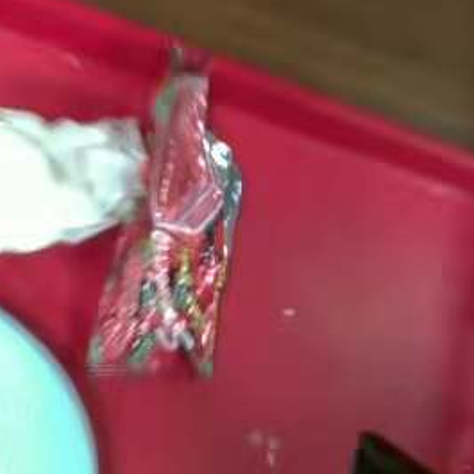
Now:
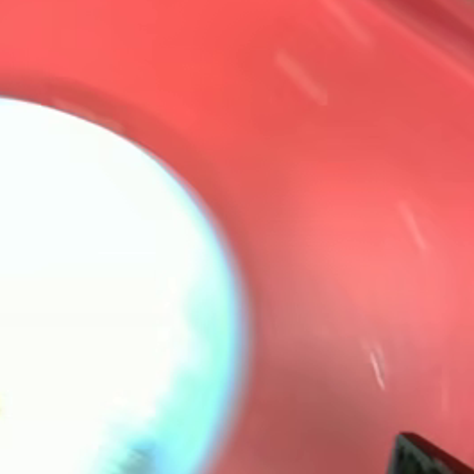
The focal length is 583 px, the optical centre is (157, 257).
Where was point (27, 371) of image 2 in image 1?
out of view
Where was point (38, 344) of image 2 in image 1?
out of view
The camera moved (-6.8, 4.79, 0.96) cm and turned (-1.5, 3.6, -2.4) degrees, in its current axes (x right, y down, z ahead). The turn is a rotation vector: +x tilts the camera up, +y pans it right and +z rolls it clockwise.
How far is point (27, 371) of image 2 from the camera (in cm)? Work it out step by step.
In image 1: out of view, so can't triangulate
Depth ≈ 22.1 cm
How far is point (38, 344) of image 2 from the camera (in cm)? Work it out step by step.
In image 1: out of view, so can't triangulate
Depth ≈ 22.0 cm
